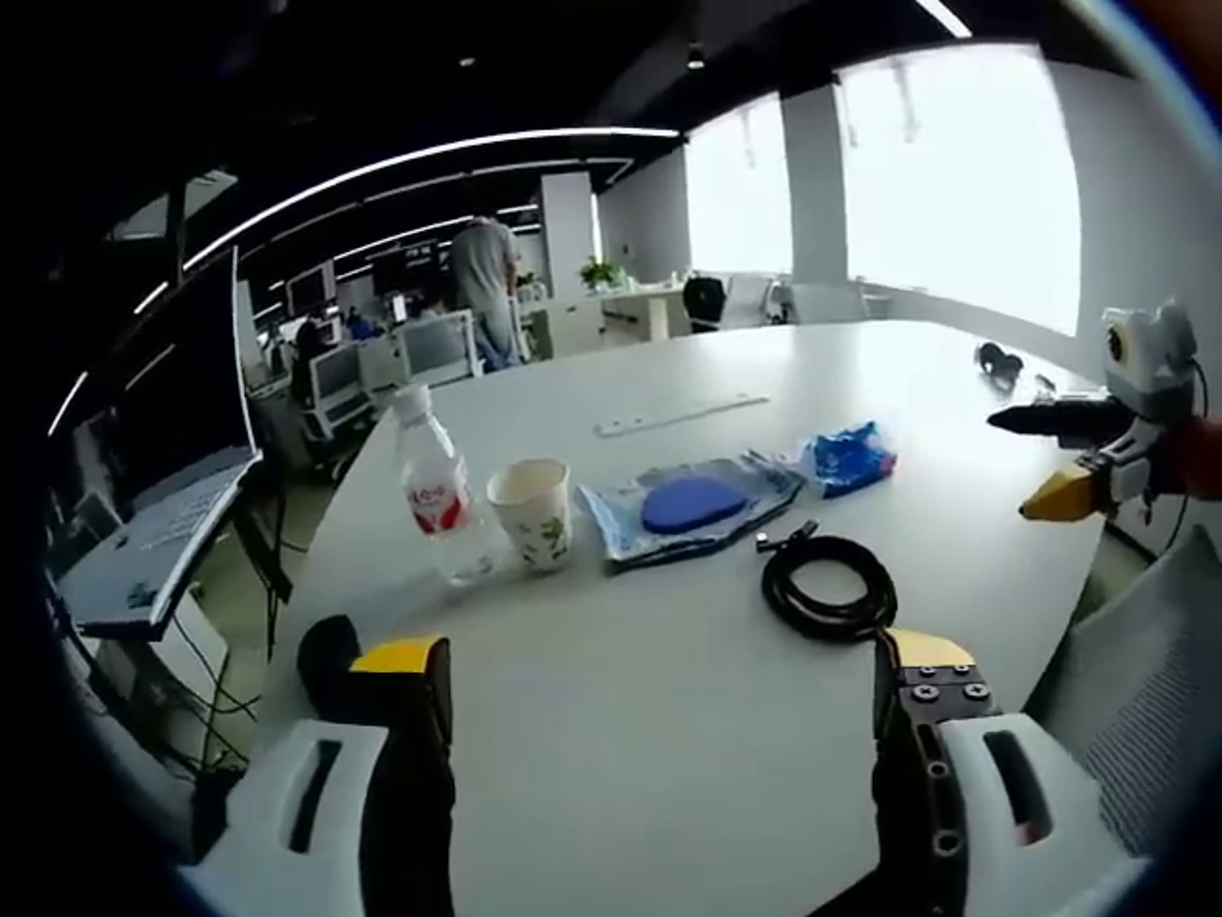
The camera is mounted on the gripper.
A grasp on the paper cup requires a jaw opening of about six centimetres.
